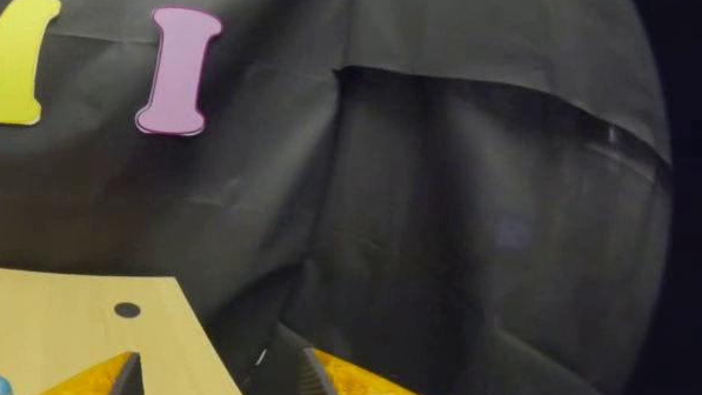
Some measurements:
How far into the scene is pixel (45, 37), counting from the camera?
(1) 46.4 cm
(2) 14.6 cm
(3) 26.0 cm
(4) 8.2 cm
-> 1
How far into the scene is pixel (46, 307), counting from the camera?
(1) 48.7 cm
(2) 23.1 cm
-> 1
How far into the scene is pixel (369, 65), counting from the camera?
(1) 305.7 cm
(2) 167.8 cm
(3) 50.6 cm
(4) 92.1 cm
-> 4
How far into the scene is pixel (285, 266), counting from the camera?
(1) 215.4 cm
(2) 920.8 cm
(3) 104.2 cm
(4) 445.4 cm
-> 3
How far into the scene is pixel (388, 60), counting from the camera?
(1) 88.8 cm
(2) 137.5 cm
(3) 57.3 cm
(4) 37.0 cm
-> 1
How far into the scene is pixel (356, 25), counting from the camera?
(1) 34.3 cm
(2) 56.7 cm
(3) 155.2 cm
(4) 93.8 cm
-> 4
